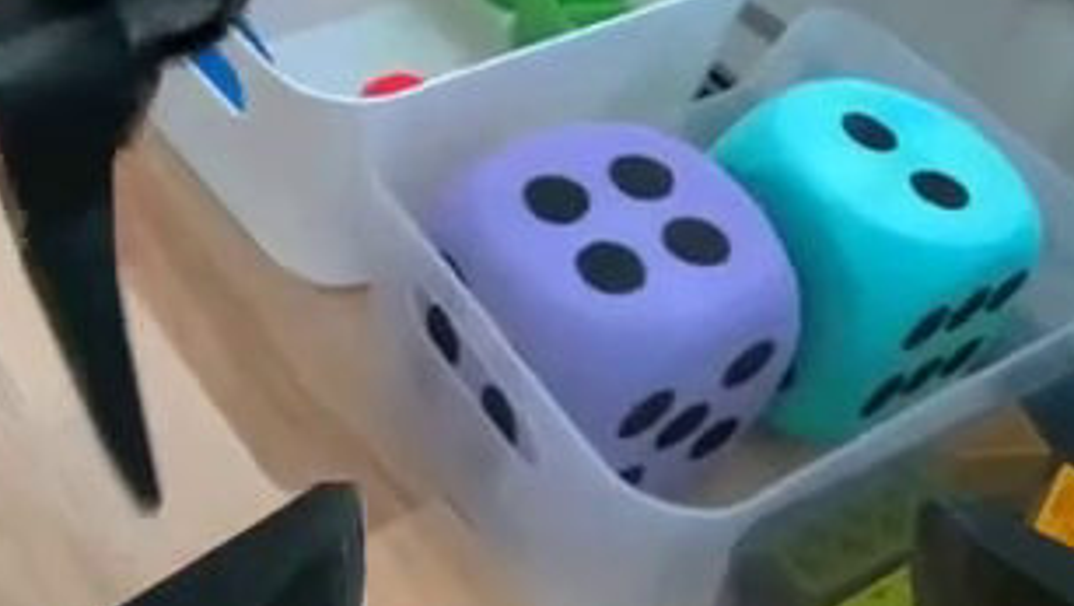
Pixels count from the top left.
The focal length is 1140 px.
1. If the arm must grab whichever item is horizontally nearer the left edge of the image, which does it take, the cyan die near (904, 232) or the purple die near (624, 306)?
the purple die
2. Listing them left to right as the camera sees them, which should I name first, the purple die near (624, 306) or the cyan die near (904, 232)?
the purple die
